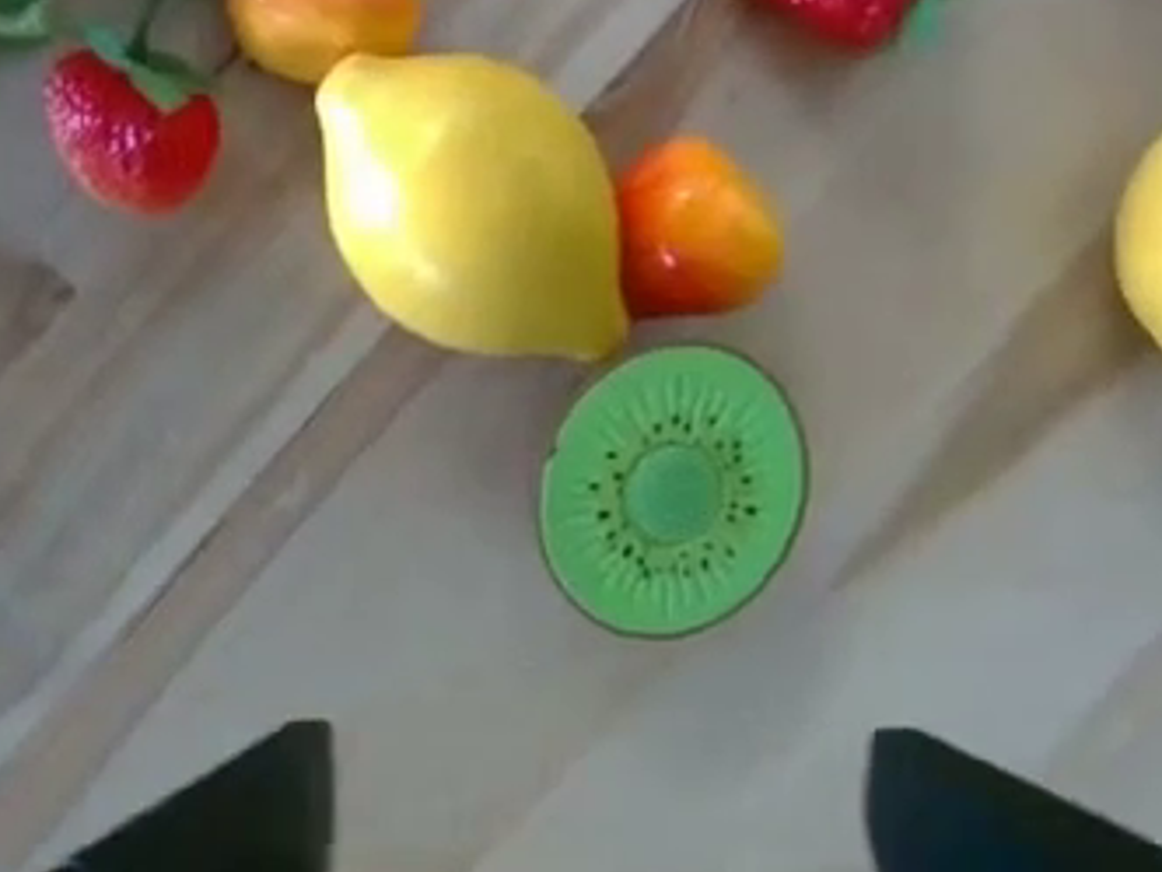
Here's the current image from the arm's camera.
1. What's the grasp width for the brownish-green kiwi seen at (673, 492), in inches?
Somewhere near 1.8 in.
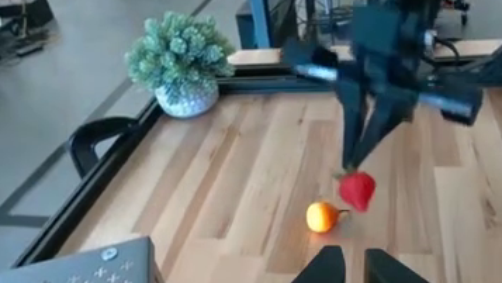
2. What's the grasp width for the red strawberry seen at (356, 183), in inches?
Somewhere near 1.2 in.
